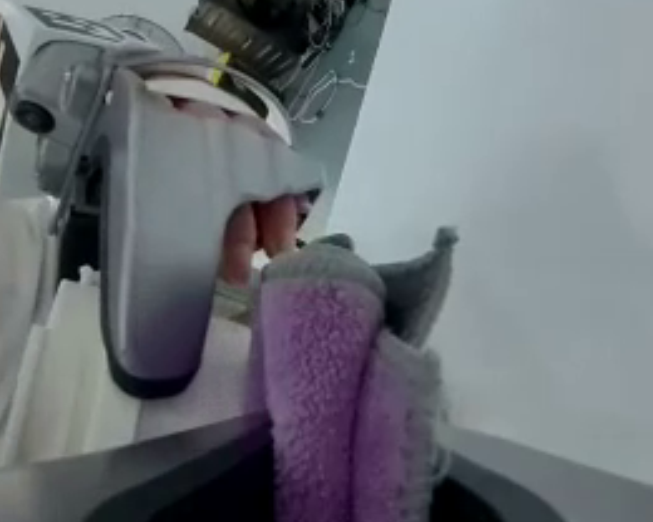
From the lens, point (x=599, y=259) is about 16.8cm away.
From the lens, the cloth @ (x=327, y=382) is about 7.4cm away.
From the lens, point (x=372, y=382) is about 7.6cm away.
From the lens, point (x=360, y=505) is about 7.0cm away.
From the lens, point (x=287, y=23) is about 264.8cm away.
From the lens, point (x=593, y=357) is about 15.7cm away.
